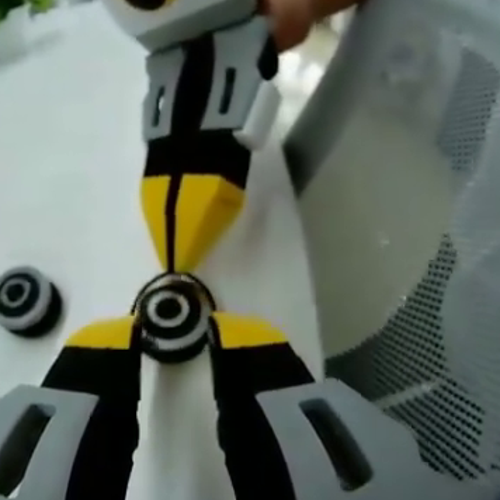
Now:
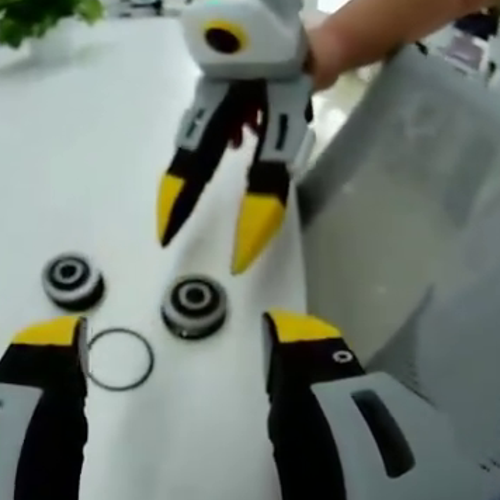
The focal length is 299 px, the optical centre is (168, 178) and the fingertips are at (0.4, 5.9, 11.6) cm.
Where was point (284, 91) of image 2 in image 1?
[231, 40]
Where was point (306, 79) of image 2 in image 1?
[260, 22]
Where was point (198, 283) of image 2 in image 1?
[170, 290]
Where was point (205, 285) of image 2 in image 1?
[180, 293]
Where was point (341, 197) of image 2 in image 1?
[333, 152]
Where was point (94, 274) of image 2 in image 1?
[45, 292]
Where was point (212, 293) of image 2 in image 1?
[190, 301]
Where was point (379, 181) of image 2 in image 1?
[372, 131]
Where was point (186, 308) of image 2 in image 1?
[159, 326]
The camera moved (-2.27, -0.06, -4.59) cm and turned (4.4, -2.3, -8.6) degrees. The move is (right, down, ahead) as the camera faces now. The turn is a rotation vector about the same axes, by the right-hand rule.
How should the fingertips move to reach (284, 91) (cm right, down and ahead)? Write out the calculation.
Match in image 1: (231, 40)
Lens distortion: too large to triangulate
Depth ≈ 17.9 cm
Right of the camera ≈ 7.6 cm
Down from the camera ≈ -5.6 cm
From the fingertips = (right, down, depth) - fingertips = (7.6, -5.6, 17.9) - (0.4, 5.9, 11.6) = (7.2, -11.5, 6.3) cm
Is that point where the fingertips would close? no
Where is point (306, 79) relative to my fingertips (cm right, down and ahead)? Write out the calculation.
Match in image 1: (260, 22)
Lens distortion: too large to triangulate
Depth ≈ 17.3 cm
Right of the camera ≈ 9.1 cm
Down from the camera ≈ -6.5 cm
From the fingertips = (right, down, depth) - fingertips = (9.1, -6.5, 17.3) - (0.4, 5.9, 11.6) = (8.7, -12.4, 5.7) cm
Is that point where the fingertips would close? no
